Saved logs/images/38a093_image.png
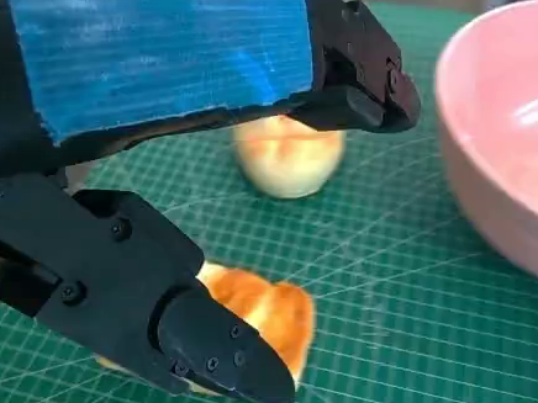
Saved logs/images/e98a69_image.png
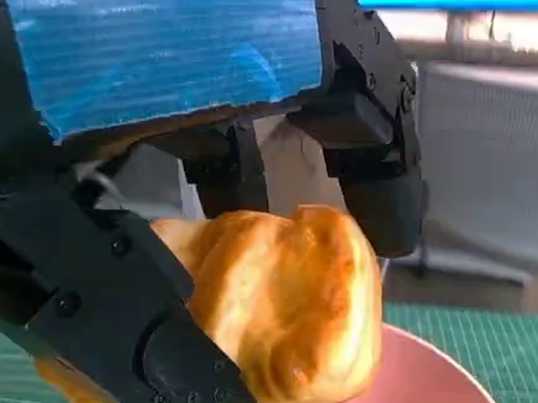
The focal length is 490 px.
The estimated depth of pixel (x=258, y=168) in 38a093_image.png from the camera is 30.6 cm.
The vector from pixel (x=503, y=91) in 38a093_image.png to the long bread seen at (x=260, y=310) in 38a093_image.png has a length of 21.3 cm.
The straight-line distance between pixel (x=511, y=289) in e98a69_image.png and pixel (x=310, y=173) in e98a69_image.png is 106.8 cm.
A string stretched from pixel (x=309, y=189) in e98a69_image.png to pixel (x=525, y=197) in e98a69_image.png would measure 125.5 cm.
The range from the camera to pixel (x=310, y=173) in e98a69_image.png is 232.2 cm.
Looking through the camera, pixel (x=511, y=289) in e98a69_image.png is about 155.9 cm away.
